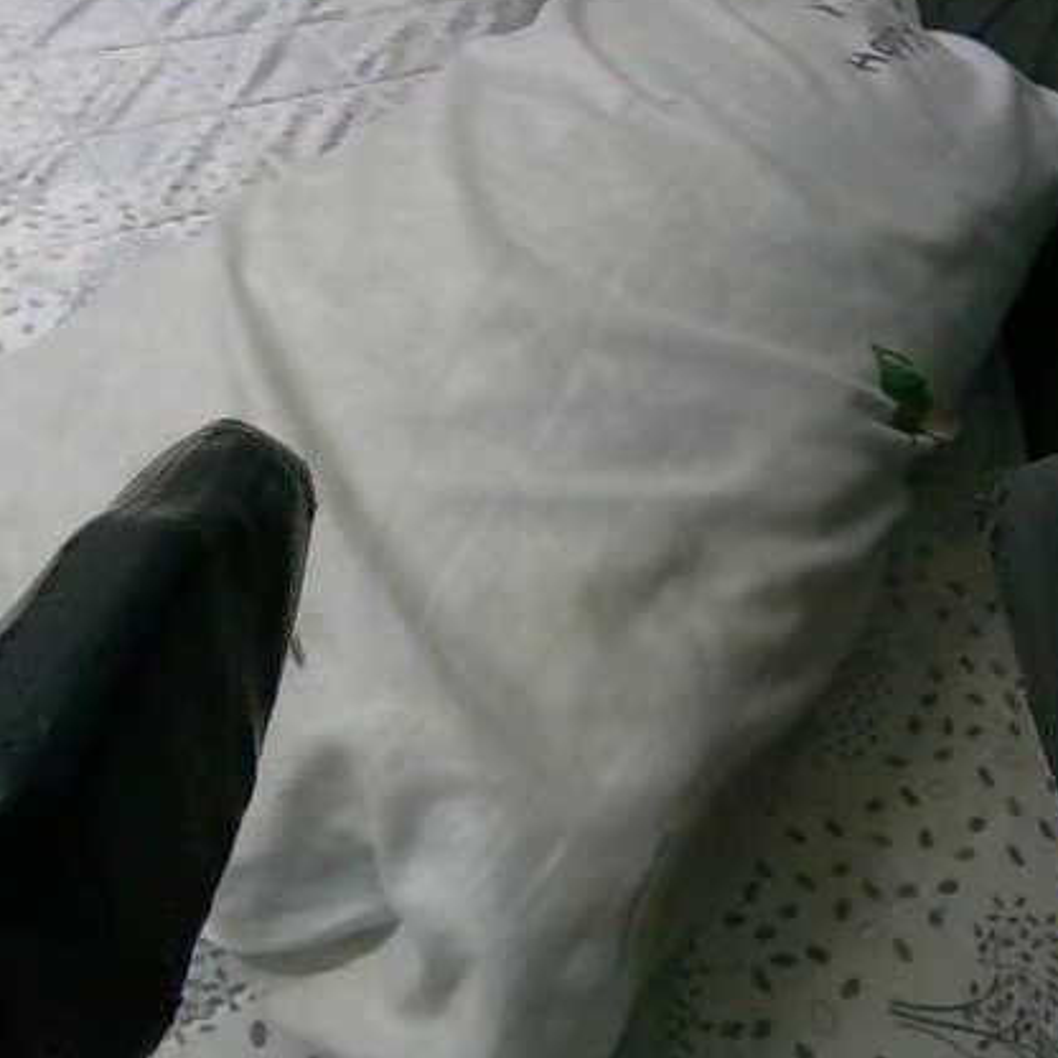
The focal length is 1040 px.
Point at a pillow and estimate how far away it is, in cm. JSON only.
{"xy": [570, 352], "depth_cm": 35.5}
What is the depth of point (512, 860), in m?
0.27
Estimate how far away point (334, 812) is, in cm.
28.7
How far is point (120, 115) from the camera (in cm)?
67.4
